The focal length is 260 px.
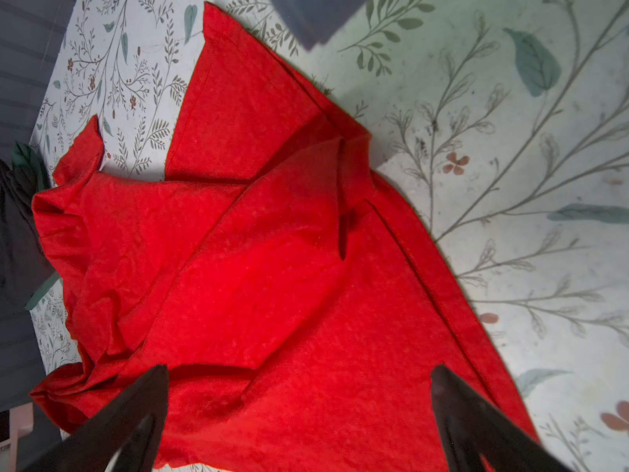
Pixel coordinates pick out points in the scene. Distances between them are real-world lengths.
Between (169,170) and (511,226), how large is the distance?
289 millimetres

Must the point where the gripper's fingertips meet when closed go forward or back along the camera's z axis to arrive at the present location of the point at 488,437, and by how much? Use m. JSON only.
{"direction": "back", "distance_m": 0.025}

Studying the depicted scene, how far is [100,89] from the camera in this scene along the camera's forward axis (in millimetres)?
328

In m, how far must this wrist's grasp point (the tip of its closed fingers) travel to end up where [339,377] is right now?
0.110

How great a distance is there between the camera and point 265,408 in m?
0.222

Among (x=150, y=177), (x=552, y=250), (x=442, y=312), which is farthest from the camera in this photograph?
(x=150, y=177)

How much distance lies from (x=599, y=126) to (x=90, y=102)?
19.76 inches

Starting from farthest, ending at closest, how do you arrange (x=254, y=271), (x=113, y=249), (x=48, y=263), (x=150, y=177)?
1. (x=48, y=263)
2. (x=113, y=249)
3. (x=150, y=177)
4. (x=254, y=271)

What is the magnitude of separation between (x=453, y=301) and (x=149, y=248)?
0.963 ft

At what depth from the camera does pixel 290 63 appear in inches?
7.50

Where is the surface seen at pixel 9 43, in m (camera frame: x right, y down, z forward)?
(-0.455, -0.270, 0.363)

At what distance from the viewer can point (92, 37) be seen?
323 mm

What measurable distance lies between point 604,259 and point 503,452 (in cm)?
11.0

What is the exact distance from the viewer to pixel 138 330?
328mm

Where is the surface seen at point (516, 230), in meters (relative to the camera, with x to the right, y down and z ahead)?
(0.101, -0.003, 0.138)

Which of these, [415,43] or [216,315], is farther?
[216,315]

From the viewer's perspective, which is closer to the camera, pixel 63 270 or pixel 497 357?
pixel 497 357

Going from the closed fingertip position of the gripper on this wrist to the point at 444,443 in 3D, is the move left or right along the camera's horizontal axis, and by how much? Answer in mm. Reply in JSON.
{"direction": "right", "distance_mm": 48}

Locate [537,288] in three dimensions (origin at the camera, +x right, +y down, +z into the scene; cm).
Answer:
(10.9, 2.4, 13.7)

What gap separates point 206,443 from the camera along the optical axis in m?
0.260

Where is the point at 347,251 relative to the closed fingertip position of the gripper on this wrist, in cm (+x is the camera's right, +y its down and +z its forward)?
(2.7, -3.9, 8.3)

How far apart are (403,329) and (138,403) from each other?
5.54 inches

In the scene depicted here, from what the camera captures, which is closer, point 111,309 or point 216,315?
point 216,315

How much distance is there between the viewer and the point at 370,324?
0.582 ft

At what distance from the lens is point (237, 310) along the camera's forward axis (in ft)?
0.764

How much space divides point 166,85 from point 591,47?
1.031 feet

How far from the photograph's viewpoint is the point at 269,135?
0.204 meters
